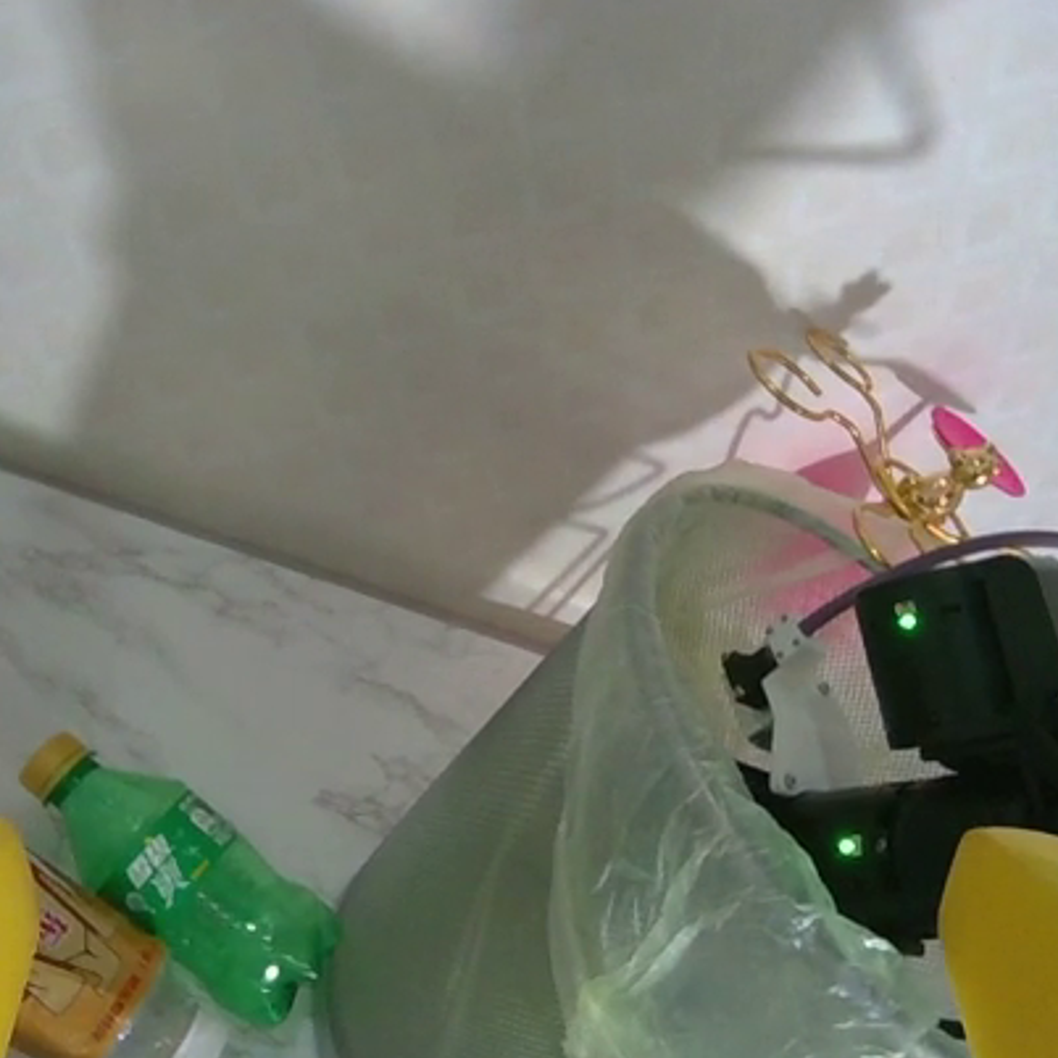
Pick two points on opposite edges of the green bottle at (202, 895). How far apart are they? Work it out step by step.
Physical span: about 15.8 cm
Edges: (34, 754), (306, 982)
Span in pixels = sqrt((306 - 34)^2 + (982 - 754)^2) = 355 px
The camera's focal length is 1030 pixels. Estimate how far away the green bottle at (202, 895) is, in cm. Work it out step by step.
Distance = focal length * physical span / span in pixels = 1030 * 15.8 / 355 = 45.8 cm
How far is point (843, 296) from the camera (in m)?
0.601
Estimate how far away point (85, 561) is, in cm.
59.2
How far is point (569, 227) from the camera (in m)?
0.551
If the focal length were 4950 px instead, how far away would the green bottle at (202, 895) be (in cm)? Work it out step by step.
Distance = focal length * physical span / span in pixels = 4950 * 15.8 / 355 = 220.3 cm
